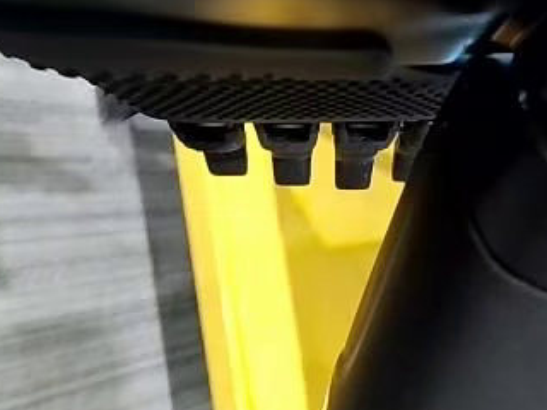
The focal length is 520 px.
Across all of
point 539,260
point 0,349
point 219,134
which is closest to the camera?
point 539,260

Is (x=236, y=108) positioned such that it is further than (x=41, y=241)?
No

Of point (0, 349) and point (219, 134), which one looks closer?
point (219, 134)

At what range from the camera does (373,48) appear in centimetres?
6.2

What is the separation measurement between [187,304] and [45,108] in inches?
12.19

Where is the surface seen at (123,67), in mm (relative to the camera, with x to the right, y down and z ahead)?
(-19, -18, 72)

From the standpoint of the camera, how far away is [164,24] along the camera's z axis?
6.2cm

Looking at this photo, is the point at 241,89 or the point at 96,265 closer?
the point at 241,89

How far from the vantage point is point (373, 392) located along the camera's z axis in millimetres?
75

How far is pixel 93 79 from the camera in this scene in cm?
7.6

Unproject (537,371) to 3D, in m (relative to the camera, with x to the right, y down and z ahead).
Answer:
(0.034, 0.021, 0.063)

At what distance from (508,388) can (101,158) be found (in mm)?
679

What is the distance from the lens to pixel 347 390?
8.1 cm

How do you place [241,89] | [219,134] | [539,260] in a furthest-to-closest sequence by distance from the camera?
[219,134] > [241,89] > [539,260]

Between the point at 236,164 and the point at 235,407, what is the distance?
43.7cm

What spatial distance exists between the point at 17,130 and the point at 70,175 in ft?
0.241

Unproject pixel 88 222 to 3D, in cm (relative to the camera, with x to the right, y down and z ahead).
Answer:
(-22.7, 2.2, 67.4)

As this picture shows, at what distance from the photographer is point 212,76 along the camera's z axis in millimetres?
76

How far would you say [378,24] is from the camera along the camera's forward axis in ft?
0.192

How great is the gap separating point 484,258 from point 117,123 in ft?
2.285

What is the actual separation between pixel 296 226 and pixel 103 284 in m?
0.260

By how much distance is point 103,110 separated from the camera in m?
0.698

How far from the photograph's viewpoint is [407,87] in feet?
0.250
